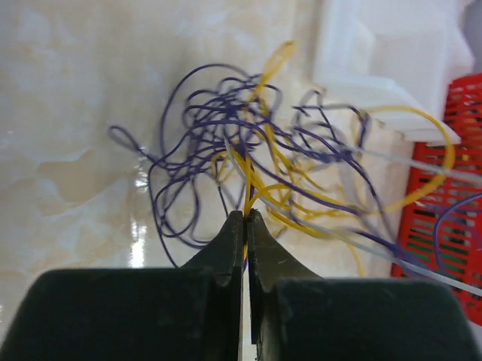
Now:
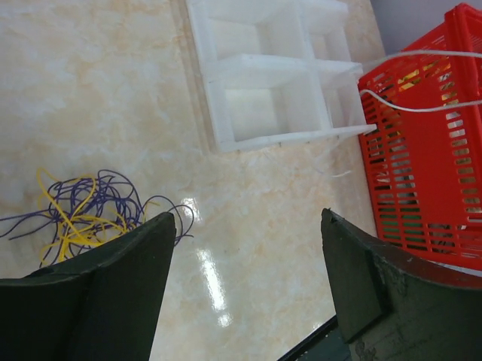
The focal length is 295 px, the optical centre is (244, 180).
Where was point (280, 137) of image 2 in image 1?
[405, 94]
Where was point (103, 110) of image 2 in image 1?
out of view
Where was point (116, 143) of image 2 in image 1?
out of view
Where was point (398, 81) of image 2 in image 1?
out of view
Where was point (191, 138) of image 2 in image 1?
[282, 39]
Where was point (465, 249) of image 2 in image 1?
out of view
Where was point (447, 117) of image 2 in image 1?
out of view
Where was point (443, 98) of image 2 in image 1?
out of view
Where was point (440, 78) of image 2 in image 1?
out of view
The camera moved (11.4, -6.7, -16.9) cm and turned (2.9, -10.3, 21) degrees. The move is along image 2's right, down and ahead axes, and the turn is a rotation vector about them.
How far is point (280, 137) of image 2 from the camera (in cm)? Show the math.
Match in image 1: (405, 94)
Lens distortion: small
Without the rotation = (405, 94) rotated by (-2.9, 10.3, -21) degrees = (431, 34)
Shift in x = 431 - 280 = 151 px
Pixels from centre = 431 - 244 = 187 px
Depth = (focal length * move right - pixels from centre * move ahead) / shift = (295 * 11.4 - 187 * (-16.9)) / 151 = (3363 - (-3160.3)) / 151 = 6523.3 / 151 = 43.2 cm
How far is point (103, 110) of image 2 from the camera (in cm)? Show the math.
Match in image 1: out of view, so can't triangulate
Depth ≈ 37.8 cm
